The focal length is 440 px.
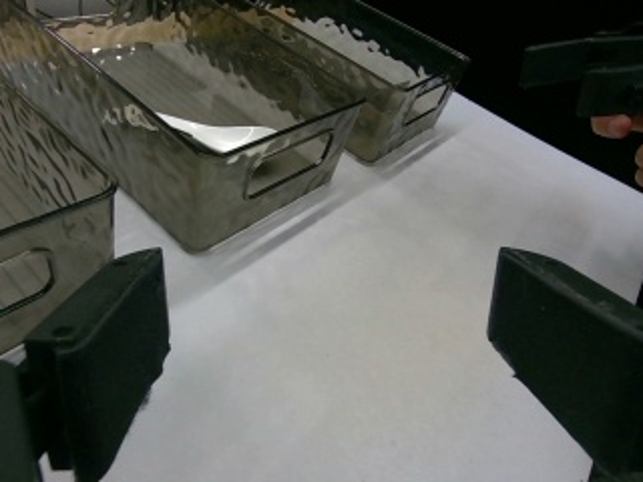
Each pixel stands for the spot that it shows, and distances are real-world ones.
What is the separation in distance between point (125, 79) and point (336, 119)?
0.215 metres

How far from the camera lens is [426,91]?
1.305 feet

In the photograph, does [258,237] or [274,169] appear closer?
[258,237]

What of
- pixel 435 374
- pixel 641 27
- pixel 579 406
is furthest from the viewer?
pixel 641 27

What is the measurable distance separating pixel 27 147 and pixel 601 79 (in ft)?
0.991

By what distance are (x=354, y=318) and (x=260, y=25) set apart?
28.2 cm

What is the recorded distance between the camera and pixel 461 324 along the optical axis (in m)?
0.296

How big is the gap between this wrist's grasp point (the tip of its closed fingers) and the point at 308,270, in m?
0.175

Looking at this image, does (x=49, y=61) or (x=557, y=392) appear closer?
(x=557, y=392)

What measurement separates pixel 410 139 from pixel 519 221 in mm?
135

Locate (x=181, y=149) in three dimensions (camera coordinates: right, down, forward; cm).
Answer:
(-7.2, -4.7, 22.1)

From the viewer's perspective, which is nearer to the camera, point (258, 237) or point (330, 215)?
point (258, 237)

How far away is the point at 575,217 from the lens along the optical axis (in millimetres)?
445

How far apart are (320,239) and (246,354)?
4.25 inches

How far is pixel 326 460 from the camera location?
20.6cm

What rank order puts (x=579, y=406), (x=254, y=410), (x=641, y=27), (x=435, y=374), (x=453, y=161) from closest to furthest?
(x=579, y=406) < (x=254, y=410) < (x=435, y=374) < (x=641, y=27) < (x=453, y=161)

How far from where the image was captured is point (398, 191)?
1.263 feet

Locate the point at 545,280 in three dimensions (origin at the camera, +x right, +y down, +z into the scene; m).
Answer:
(0.035, 0.006, 0.070)

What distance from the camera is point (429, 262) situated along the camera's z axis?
1.085 ft

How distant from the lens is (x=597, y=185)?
1.684 feet

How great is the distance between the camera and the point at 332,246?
0.312 metres

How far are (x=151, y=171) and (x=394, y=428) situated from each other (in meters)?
0.197

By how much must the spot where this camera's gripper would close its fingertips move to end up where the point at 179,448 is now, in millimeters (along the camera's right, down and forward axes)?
(-66, 85, 76)

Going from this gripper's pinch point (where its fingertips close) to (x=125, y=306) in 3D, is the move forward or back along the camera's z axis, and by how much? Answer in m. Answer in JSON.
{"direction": "back", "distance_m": 0.036}

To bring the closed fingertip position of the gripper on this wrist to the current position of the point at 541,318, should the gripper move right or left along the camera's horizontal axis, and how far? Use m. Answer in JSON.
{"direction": "right", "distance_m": 0.033}

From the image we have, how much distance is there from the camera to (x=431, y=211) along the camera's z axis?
14.88 inches

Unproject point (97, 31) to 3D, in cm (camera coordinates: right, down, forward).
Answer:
(-20.8, -19.5, 39.0)
